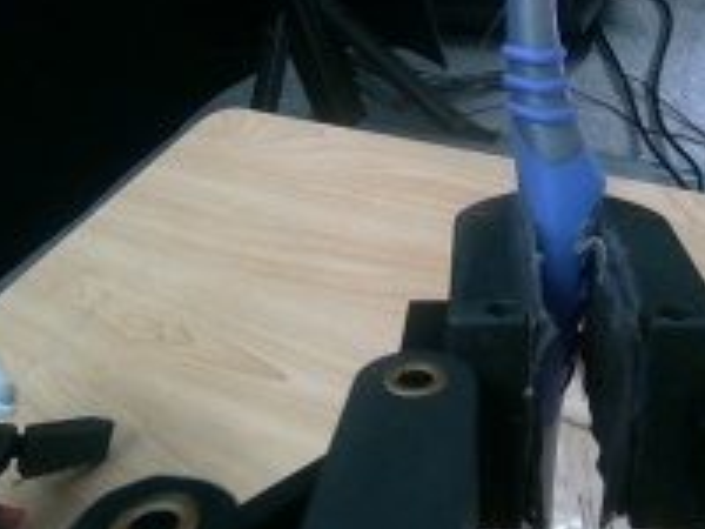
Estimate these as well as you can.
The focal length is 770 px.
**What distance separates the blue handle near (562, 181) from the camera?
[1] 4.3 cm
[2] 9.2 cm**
2

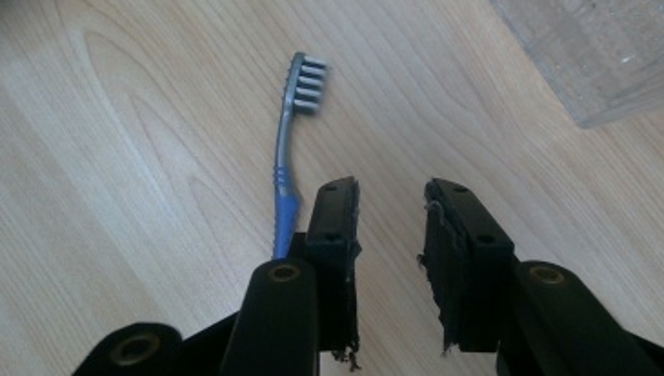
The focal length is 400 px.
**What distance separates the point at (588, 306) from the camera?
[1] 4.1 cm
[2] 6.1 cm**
2

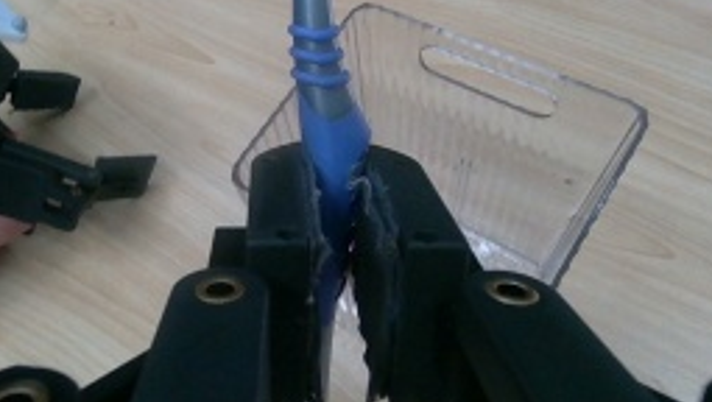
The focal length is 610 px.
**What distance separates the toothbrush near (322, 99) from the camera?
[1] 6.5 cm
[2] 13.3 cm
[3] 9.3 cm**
3

